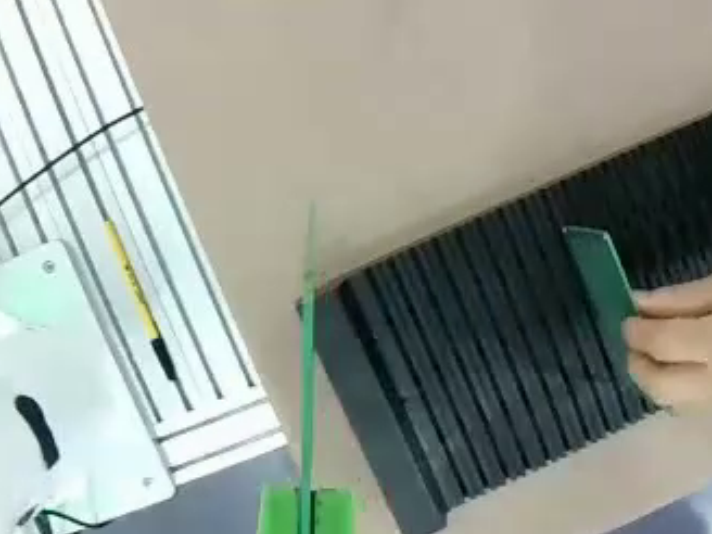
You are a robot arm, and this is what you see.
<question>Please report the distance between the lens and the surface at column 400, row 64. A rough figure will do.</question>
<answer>0.51 m</answer>
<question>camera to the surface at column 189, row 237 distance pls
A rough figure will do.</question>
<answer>0.64 m</answer>
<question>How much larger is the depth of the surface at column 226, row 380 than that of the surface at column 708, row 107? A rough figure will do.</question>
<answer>0.13 m</answer>
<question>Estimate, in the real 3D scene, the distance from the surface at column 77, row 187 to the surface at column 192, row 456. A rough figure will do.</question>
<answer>0.26 m</answer>
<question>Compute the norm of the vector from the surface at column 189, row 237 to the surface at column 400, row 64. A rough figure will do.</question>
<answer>0.24 m</answer>
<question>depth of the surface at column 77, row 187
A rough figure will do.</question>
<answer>0.63 m</answer>
